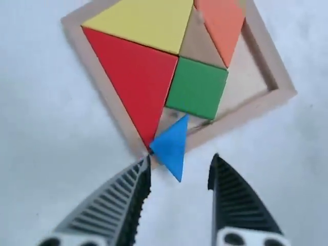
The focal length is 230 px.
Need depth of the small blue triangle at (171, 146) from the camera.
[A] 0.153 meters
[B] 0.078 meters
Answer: [A] 0.153 meters
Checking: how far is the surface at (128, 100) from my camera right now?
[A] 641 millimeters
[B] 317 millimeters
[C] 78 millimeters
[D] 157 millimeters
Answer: [D] 157 millimeters
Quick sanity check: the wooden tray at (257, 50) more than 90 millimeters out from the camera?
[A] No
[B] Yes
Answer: [B] Yes
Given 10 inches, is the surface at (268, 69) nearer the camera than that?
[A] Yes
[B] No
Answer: [A] Yes
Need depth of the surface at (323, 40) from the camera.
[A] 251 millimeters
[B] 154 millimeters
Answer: [B] 154 millimeters
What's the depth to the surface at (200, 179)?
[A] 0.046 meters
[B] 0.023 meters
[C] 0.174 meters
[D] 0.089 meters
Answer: [C] 0.174 meters
